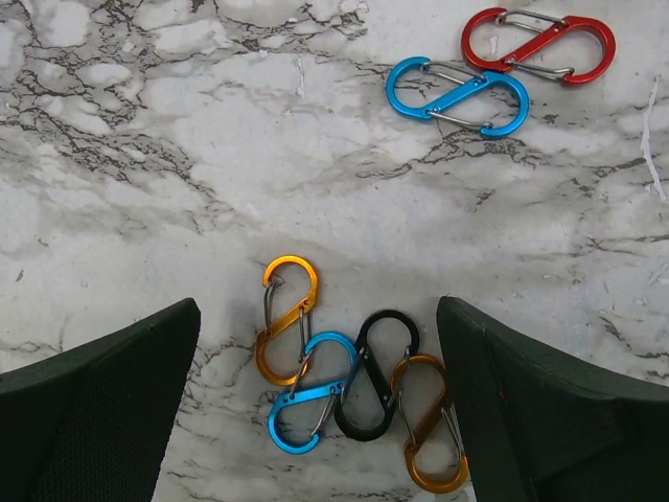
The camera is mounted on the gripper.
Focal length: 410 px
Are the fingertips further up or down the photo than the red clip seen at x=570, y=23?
down
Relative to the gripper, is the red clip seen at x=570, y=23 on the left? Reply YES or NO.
NO
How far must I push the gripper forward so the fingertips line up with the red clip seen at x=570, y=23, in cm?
6.9
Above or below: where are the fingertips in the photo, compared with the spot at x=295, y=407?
above
